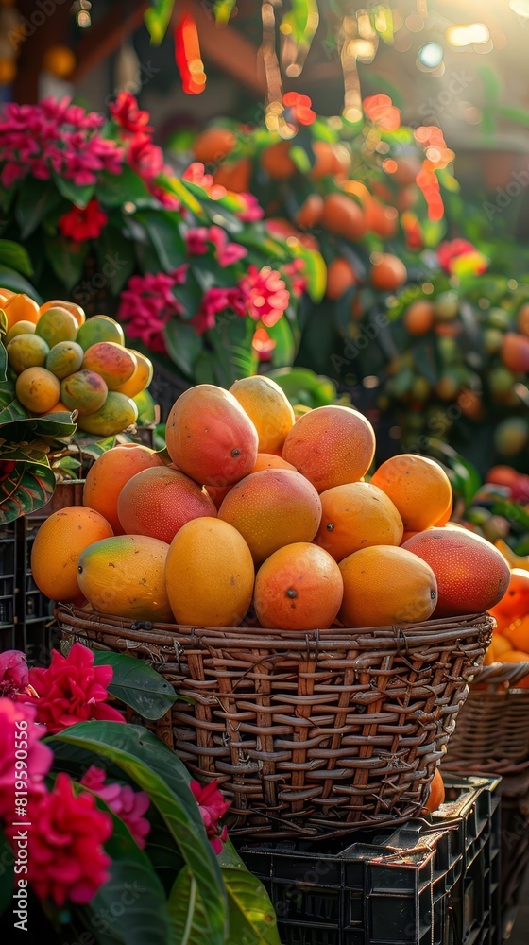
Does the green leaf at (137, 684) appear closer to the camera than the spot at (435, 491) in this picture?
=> Yes
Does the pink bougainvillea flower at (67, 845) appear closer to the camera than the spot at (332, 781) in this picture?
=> Yes
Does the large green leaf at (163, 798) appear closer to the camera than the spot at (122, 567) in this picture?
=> Yes
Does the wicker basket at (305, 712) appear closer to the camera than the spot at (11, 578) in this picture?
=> Yes
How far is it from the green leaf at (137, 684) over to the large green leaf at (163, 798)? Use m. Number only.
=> 0.156
